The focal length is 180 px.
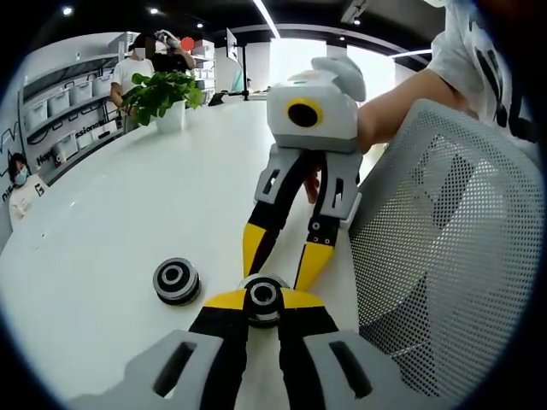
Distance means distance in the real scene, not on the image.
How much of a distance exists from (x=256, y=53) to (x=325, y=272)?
5.953m

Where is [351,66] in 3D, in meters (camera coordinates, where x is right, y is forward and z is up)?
(0.064, 0.101, 0.115)

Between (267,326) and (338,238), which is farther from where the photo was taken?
(338,238)

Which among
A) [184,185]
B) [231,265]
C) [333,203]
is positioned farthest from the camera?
[184,185]

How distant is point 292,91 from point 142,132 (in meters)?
1.021

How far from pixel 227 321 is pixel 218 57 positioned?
6.104m

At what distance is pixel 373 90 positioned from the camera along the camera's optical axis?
3754mm

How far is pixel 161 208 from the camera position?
0.757 feet

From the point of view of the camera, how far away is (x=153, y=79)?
0.464 metres

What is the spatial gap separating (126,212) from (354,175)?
31.5 cm

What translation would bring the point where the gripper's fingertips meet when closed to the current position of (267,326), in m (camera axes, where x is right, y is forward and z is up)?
(-0.006, 0.001, -0.031)

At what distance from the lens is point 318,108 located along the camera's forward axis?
0.113 metres

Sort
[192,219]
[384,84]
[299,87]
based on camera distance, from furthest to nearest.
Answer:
[384,84]
[192,219]
[299,87]

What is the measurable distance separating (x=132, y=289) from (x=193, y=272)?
0.082 meters

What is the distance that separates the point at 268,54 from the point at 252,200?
573.5cm

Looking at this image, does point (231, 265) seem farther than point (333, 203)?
Yes

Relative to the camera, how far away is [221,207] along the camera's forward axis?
0.232 meters

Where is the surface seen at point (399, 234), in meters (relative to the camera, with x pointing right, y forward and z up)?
(0.133, 0.154, -0.027)

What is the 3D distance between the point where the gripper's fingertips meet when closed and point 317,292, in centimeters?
4.7

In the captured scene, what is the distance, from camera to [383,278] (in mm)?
148

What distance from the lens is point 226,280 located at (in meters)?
0.151

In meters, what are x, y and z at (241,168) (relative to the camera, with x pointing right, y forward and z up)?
(-0.056, 0.322, 0.074)

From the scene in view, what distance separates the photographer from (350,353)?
4.5 centimetres

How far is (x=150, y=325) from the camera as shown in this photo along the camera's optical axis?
4.17 inches

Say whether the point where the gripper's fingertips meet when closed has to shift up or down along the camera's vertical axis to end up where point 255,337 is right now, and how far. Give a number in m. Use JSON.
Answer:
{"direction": "down", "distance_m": 0.038}

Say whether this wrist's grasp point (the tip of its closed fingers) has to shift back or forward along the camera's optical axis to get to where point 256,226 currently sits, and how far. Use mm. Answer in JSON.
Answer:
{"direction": "forward", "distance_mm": 35}
